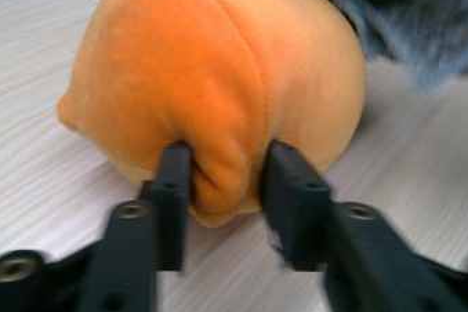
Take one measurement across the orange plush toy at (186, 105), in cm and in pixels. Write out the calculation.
Real span ≈ 13.8 cm
Edge pixels: (58, 105), (361, 105)
Span in the image = 361 - 58 = 303 px
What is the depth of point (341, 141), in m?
0.119
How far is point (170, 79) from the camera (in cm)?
8.8
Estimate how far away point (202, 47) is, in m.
0.085
